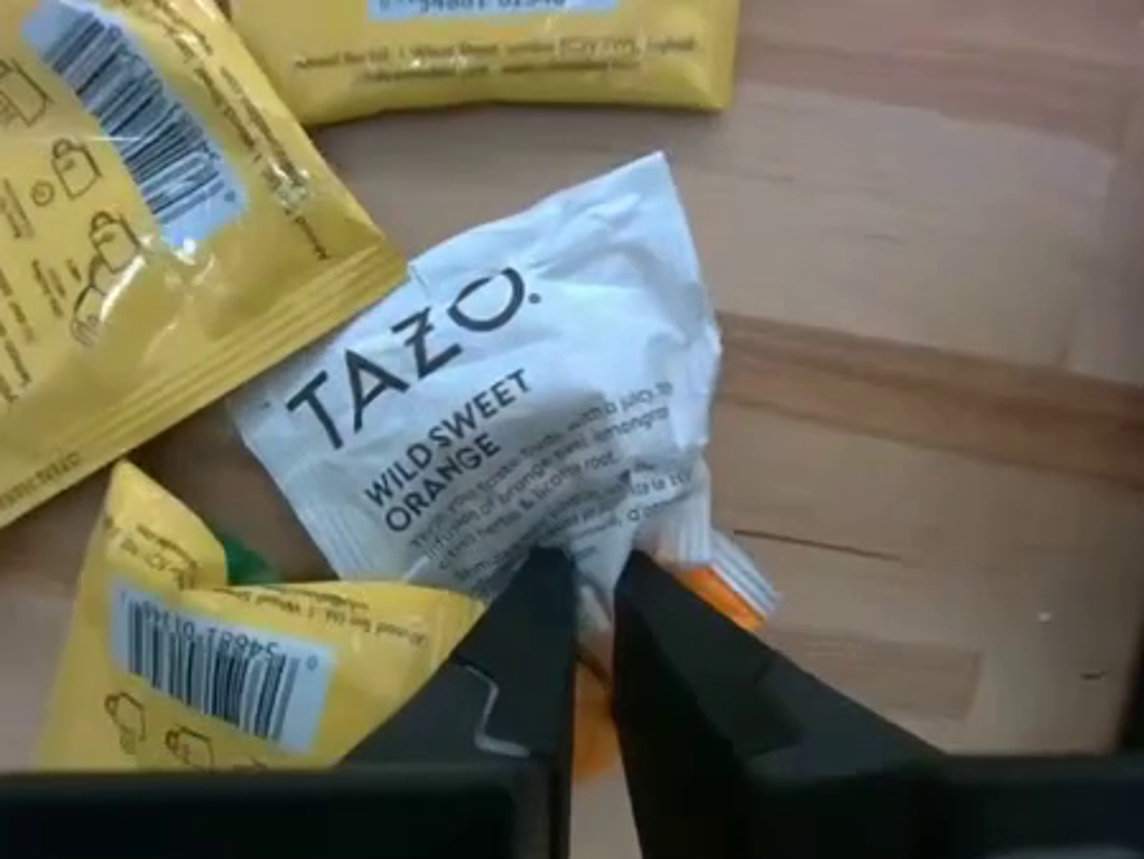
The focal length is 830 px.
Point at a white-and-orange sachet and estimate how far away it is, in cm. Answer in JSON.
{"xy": [477, 406], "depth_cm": 10.1}
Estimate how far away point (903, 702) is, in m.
0.129
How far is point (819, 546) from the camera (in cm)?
12.4
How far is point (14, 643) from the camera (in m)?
0.117
